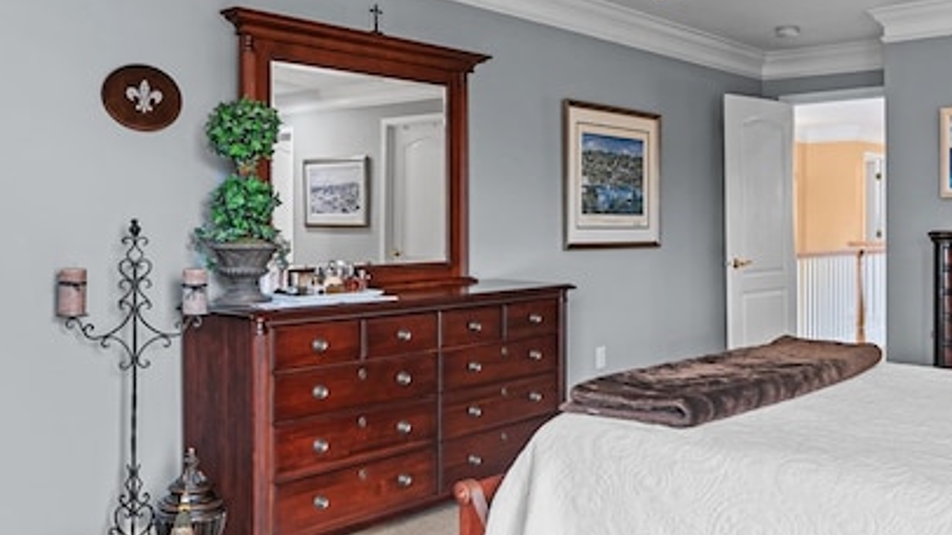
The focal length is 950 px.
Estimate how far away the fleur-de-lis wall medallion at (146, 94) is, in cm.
328.1
